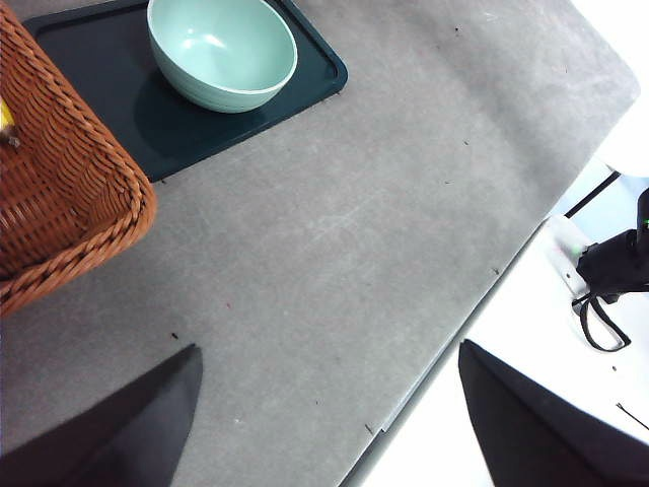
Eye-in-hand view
nearer item, the basket @ 60,203 vs the surface at 493,364 - The surface at 493,364
camera depth of the surface at 558,65 - 721 millimetres
sensor-to-bowl @ 219,50 distance - 431 millimetres
the surface at 491,288 depth (from camera) - 471 millimetres
depth order the surface at 287,342 vs the surface at 67,461 - farther - The surface at 287,342
further back: the surface at 531,48 or the surface at 452,80 - The surface at 531,48
